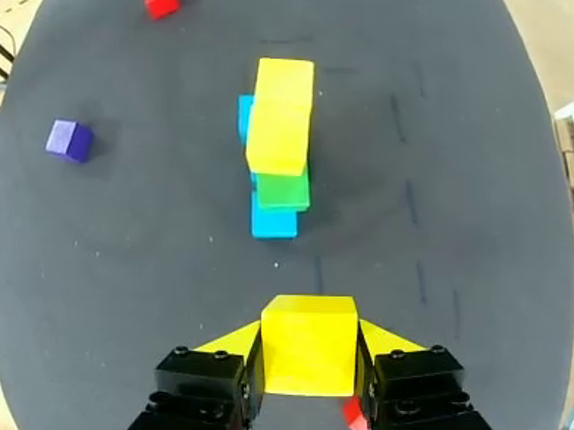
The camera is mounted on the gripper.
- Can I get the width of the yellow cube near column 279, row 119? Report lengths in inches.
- Around 1.2 inches
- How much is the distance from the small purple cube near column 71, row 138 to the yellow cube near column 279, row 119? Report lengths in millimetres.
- Around 191 millimetres
